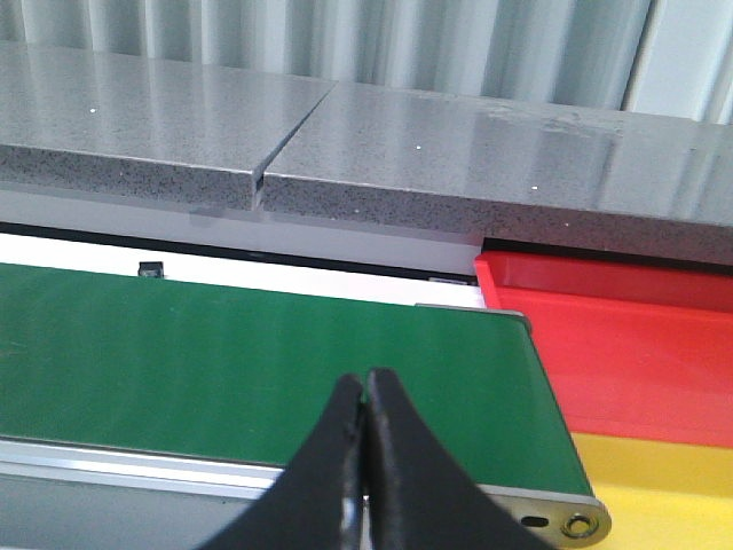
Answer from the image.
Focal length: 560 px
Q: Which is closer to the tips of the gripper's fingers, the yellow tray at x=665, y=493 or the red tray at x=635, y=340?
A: the yellow tray
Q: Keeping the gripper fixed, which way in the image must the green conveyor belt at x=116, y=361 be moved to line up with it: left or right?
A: right
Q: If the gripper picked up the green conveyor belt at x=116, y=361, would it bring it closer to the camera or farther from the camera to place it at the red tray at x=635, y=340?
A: farther
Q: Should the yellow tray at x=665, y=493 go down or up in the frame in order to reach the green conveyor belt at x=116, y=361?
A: up
